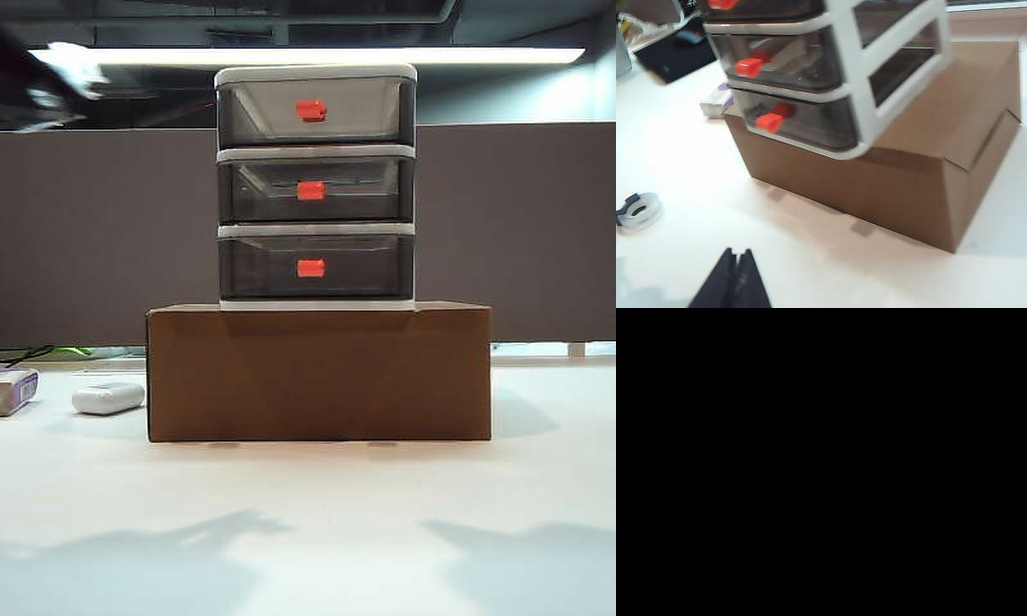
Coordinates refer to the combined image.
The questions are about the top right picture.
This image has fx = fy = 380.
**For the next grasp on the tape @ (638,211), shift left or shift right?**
left

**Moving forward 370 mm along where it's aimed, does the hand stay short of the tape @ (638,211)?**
no

